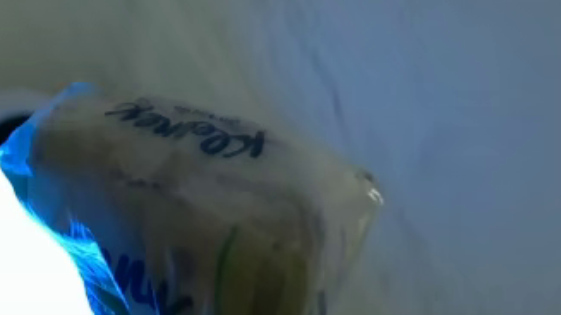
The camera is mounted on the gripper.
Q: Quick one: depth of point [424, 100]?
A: approximately 17.1 centimetres
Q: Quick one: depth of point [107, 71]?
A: approximately 19.9 centimetres
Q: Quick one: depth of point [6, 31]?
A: approximately 20.4 centimetres
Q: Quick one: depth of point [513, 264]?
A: approximately 18.8 centimetres
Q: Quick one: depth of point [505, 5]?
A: approximately 15.4 centimetres
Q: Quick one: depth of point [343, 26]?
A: approximately 16.8 centimetres
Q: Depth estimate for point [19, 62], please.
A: approximately 20.9 centimetres
